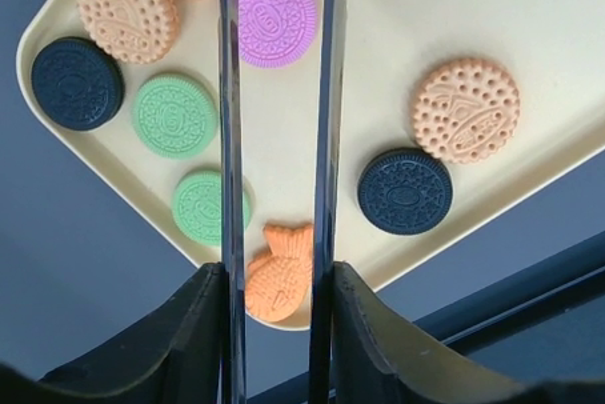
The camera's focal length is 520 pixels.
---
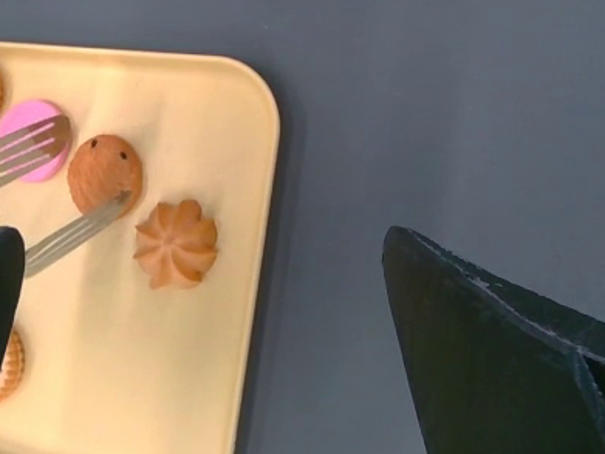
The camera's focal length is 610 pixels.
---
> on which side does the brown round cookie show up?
Left
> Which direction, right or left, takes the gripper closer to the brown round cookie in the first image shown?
Right
